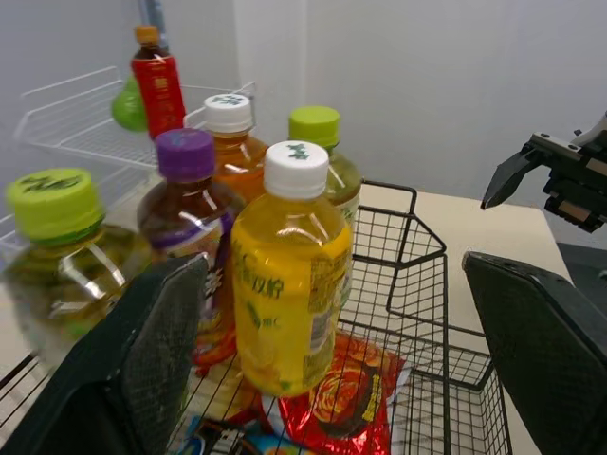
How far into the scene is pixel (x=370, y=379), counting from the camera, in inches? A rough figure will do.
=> roughly 13 in
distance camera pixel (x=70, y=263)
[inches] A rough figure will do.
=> roughly 6 in
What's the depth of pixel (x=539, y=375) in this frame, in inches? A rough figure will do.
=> roughly 3 in
